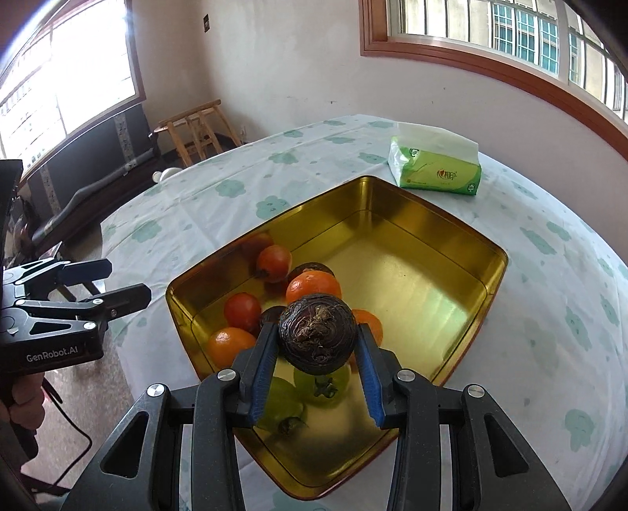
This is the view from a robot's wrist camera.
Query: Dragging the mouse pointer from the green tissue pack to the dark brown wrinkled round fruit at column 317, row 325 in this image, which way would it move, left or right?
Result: left
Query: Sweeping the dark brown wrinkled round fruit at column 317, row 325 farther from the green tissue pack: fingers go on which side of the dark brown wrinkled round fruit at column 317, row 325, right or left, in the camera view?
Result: right
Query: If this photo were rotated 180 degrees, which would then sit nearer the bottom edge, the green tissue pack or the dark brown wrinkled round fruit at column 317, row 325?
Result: the green tissue pack
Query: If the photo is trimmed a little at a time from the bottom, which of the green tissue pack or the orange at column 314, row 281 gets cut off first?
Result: the orange
